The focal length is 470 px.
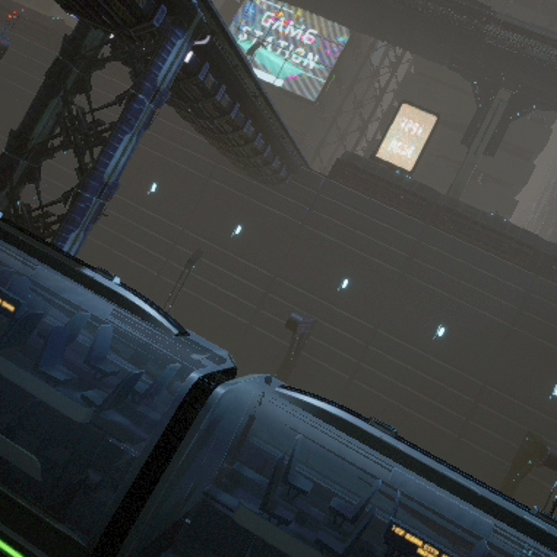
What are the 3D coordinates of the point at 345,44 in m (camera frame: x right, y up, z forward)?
(5.52, 18.78, 36.36)

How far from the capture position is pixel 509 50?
24197 millimetres

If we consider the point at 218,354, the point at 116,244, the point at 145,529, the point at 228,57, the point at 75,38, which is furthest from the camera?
the point at 116,244

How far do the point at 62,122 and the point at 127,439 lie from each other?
31.0 feet

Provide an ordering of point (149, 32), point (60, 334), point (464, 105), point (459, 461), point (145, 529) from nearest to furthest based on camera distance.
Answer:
point (145, 529) → point (60, 334) → point (149, 32) → point (459, 461) → point (464, 105)

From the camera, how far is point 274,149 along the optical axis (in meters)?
22.1

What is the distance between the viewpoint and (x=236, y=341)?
25.7 metres

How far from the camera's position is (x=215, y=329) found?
26.1 meters

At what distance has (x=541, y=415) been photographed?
21.0 metres

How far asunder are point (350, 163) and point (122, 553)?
2182cm

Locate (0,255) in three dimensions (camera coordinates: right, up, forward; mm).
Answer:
(-15236, 1406, 28911)

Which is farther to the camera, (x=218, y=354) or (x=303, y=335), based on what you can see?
(x=218, y=354)

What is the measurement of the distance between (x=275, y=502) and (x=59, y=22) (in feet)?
113

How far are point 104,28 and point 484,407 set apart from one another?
69.9 ft

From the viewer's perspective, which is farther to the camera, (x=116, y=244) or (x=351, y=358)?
(x=116, y=244)

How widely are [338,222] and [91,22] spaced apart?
48.8 ft

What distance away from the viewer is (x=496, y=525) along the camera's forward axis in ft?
67.3

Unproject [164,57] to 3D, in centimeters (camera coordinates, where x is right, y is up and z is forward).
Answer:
(-300, 603, 1311)

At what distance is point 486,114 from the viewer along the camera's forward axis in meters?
26.4

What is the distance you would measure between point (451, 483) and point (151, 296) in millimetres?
22610

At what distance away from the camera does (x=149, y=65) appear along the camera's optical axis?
13041 mm

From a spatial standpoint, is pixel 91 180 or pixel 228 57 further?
pixel 228 57

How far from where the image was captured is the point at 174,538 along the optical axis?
9.52 meters
